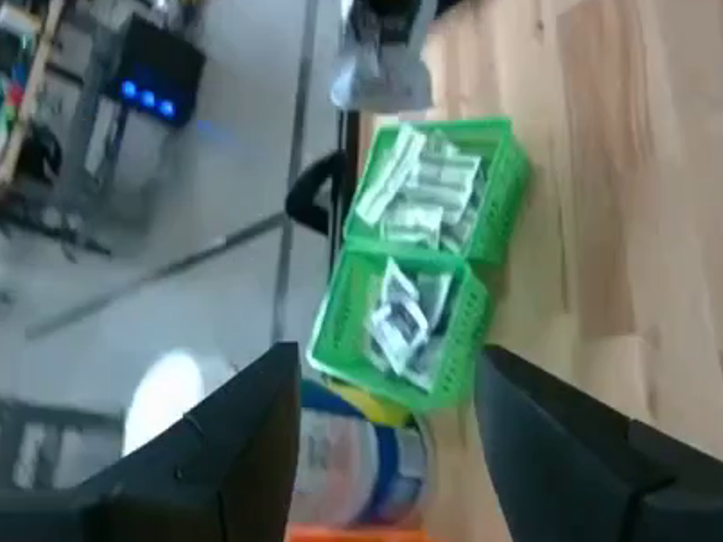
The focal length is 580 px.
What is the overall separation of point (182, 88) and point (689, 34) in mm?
3458

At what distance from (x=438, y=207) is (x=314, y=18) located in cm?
254.2

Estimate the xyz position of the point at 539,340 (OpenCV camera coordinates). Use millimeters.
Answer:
(129, 50, 425)

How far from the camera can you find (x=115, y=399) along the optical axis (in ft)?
10.169

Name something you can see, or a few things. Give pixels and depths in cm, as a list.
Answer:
- wooden table (700, 218): 36.8 cm
- white round tub (359, 454): 40.2 cm
- pale packet (379, 79): 21.1 cm
- green bin (422, 255): 45.1 cm

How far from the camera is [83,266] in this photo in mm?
4182

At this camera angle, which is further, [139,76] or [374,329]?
[139,76]

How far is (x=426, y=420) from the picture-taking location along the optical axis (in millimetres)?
475

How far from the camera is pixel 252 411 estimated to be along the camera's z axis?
0.075 metres

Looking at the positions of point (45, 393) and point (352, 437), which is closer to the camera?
point (352, 437)

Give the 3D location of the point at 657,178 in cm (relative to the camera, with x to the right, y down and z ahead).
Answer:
(19.9, -6.2, 39.6)

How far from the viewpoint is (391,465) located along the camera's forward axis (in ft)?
1.381

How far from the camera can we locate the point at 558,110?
0.472 metres

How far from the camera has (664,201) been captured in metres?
0.388

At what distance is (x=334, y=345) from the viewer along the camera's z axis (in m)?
0.530

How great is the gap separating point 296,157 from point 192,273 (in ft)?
2.809

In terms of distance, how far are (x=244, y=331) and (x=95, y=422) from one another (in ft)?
4.027

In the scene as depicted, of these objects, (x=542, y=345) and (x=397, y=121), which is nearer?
(x=542, y=345)
